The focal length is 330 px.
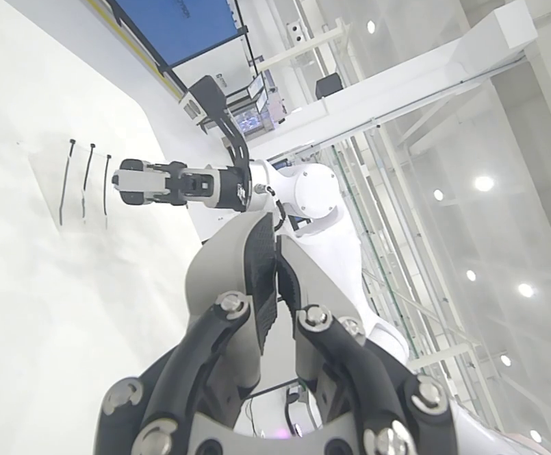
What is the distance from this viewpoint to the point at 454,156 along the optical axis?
145.04 inches

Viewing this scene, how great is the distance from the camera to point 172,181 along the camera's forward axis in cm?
34.9

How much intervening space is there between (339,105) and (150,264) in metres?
2.747

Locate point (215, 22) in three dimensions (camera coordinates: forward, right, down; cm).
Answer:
(263.9, -50.8, -171.9)

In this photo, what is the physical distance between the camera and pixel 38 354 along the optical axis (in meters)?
0.260

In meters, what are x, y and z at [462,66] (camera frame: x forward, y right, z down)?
(2.624, 1.553, -1.342)

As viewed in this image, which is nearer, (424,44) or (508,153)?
(508,153)

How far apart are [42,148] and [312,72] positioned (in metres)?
4.853

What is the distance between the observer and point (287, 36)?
14.626ft

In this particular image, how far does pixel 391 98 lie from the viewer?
2.788m

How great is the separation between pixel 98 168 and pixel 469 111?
3760 millimetres

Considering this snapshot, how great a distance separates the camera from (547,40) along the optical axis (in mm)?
2145

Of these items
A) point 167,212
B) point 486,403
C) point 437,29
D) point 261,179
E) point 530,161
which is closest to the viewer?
point 261,179

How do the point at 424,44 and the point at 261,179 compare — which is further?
the point at 424,44

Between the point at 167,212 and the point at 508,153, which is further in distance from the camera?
the point at 508,153

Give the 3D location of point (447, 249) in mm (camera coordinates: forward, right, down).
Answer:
(4372, 2402, 302)

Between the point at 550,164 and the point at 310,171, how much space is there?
318.2 cm

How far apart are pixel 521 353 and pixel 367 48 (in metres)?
4.344

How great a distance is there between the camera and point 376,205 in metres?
5.062

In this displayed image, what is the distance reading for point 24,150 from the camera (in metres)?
0.337

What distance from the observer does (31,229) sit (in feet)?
1.000

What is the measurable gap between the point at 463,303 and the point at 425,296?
0.657 m

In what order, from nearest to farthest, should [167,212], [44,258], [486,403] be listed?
1. [44,258]
2. [167,212]
3. [486,403]
